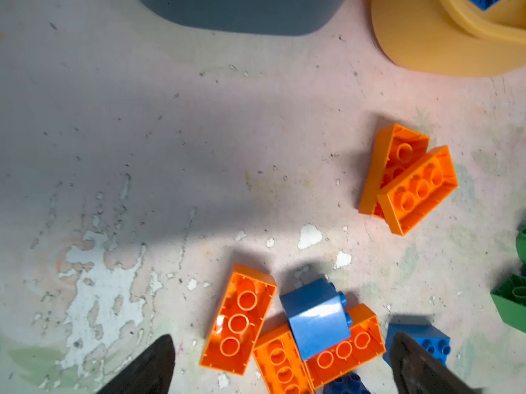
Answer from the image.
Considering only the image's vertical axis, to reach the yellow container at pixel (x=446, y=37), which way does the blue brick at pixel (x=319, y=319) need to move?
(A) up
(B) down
A
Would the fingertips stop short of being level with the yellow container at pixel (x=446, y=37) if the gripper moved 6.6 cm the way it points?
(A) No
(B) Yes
B
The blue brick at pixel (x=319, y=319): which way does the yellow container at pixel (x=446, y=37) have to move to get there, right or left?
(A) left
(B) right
A
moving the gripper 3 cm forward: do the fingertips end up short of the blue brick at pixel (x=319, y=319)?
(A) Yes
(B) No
A
